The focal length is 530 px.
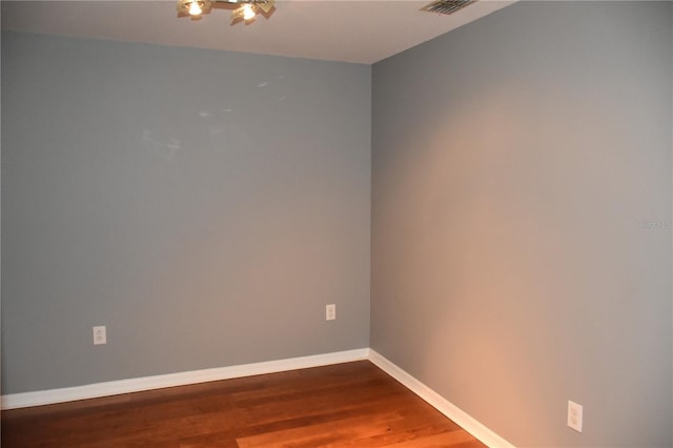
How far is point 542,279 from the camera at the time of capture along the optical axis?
2.47 meters

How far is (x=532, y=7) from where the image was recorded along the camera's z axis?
2.46 metres

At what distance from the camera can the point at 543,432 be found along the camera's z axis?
2.49 meters

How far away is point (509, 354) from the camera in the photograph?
2.69 metres

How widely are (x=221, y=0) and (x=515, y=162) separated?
62.0 inches

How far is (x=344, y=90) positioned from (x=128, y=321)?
2.19 m

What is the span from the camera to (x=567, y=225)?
2.32 m

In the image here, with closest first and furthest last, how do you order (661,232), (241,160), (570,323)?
1. (661,232)
2. (570,323)
3. (241,160)

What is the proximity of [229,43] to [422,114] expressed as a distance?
130 centimetres

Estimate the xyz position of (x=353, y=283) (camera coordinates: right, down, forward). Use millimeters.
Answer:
(132, 453, 4051)

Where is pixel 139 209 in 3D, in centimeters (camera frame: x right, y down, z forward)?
(-127, -9, 343)

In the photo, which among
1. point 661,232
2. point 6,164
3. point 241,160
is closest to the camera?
point 661,232

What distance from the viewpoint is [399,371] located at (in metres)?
3.70

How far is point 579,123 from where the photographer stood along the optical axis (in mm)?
2248

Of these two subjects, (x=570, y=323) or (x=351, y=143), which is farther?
(x=351, y=143)

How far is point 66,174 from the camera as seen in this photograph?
3.25 meters

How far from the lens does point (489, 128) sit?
2.77 m

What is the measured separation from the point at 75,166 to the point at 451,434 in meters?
2.73

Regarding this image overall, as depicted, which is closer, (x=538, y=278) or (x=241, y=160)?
(x=538, y=278)

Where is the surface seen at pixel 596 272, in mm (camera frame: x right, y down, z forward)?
(1072, 201, 2188)

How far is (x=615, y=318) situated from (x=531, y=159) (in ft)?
2.65

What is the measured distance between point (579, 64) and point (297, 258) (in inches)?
89.5

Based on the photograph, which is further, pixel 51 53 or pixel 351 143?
pixel 351 143
